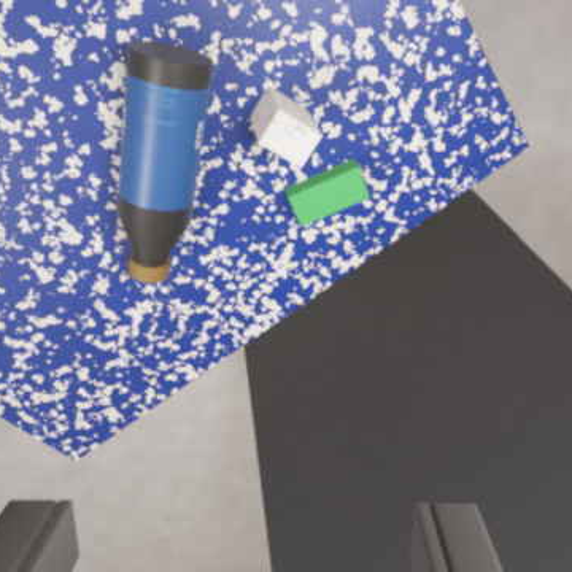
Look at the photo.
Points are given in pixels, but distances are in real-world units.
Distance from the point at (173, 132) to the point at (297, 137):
78 millimetres
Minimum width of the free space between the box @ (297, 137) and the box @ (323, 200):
35 millimetres
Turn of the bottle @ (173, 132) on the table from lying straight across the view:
78°
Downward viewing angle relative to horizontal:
56°
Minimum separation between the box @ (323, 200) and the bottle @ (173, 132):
69 millimetres
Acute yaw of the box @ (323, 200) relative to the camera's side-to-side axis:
22°
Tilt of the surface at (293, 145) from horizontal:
0°
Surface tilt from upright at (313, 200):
90°
